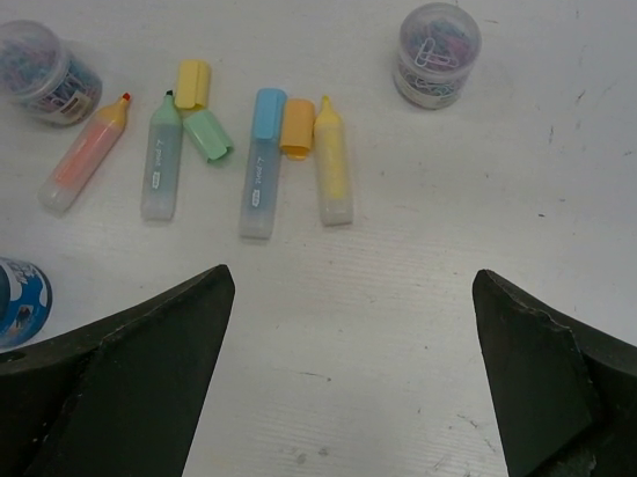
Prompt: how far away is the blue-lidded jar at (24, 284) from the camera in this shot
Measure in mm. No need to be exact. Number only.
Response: 303

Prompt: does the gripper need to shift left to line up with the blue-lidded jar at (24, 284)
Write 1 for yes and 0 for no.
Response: 1

